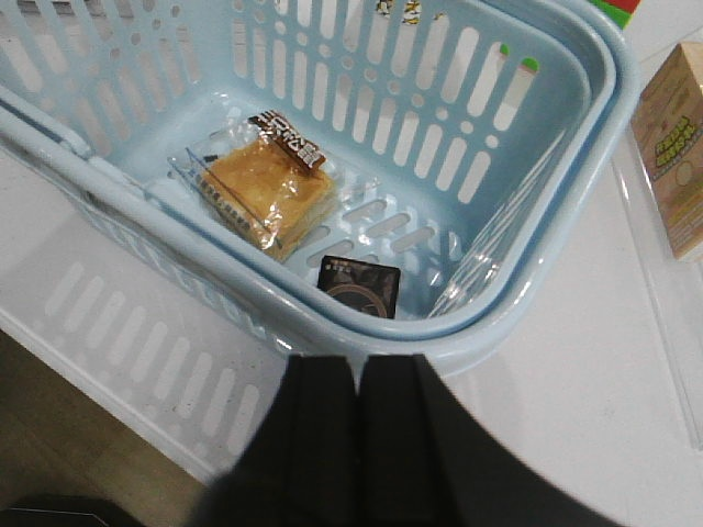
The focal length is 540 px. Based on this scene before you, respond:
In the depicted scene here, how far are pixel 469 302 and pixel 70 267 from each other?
12.04 inches

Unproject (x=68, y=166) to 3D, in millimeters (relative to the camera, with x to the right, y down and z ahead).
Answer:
(-106, -32, 207)

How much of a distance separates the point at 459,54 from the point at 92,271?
287mm

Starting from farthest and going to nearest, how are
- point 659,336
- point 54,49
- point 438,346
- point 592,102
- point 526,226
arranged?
point 659,336
point 54,49
point 592,102
point 526,226
point 438,346

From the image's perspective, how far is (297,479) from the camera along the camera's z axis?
0.075 metres

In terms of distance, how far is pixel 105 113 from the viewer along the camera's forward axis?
0.375 metres

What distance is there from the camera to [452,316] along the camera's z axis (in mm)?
187

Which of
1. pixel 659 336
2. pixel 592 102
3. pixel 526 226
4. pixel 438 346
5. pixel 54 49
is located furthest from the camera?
pixel 659 336

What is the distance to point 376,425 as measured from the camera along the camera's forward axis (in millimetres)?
90

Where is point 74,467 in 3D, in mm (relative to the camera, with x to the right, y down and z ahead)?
(-474, 375, 945)

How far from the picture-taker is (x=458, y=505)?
2.64 inches

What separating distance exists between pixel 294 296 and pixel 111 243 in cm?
26.0

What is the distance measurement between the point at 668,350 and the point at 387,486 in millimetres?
395

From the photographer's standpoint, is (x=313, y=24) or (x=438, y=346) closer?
(x=438, y=346)

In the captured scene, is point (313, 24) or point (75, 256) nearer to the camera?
point (313, 24)

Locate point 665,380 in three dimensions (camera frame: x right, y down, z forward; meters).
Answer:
(0.224, 0.091, 0.385)

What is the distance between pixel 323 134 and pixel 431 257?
5.20 inches

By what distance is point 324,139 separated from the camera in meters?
0.439

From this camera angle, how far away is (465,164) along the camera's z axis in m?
0.369

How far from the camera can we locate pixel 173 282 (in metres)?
0.386

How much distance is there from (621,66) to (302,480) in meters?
0.262

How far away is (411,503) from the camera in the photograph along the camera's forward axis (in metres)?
0.073
